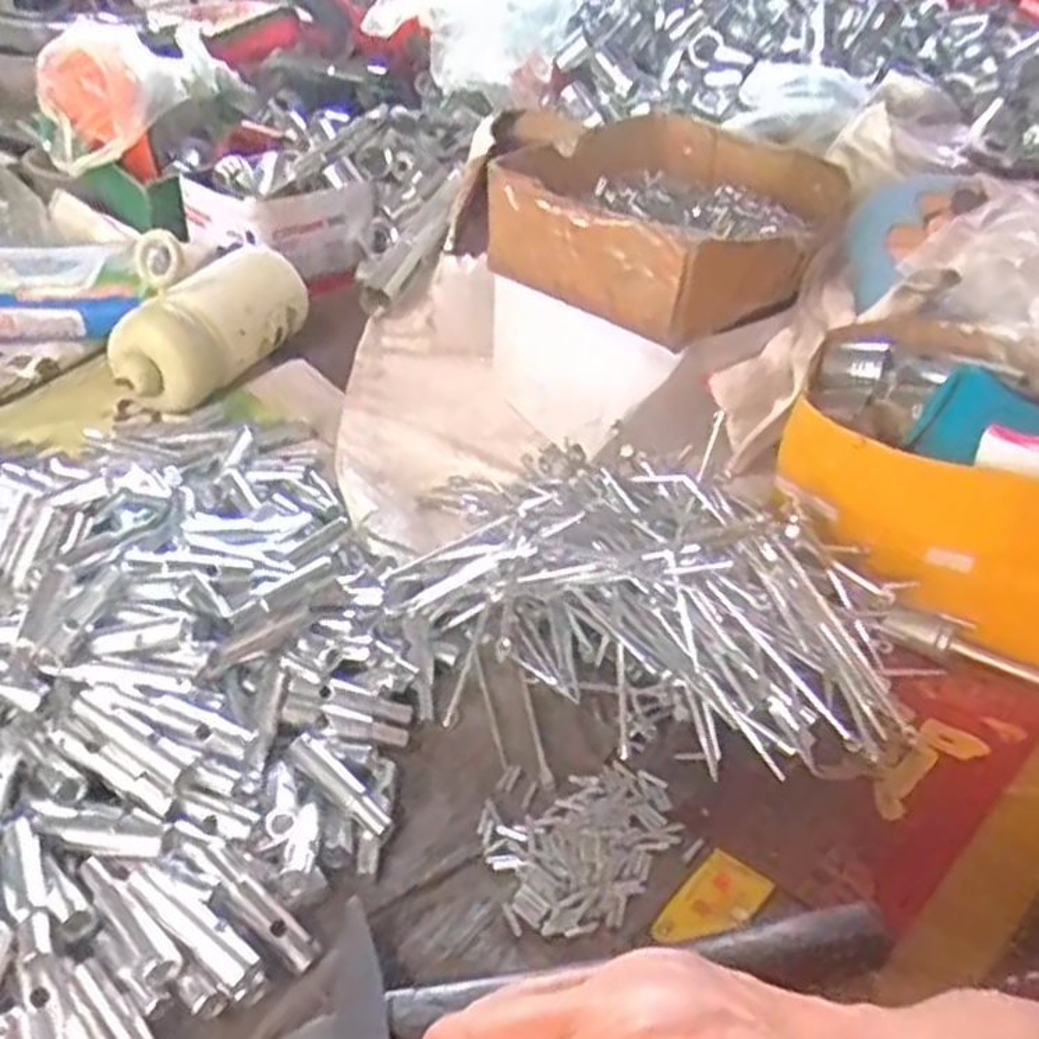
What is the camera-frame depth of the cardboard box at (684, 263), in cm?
59.1
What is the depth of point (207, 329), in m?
0.619
